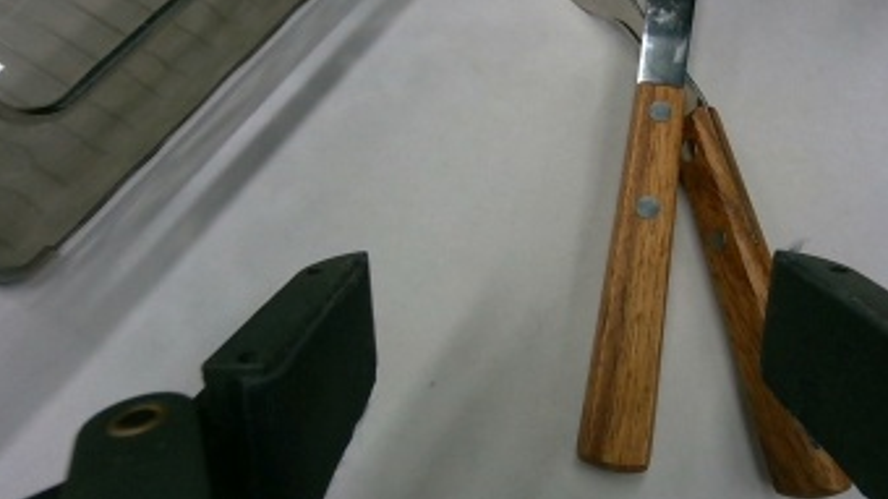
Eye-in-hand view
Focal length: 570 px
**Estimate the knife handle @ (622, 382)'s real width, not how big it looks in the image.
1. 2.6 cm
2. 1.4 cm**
2

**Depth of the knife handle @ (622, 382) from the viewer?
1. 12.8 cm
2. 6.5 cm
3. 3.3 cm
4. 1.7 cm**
1

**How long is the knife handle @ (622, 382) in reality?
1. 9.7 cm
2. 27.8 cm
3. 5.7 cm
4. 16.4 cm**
1

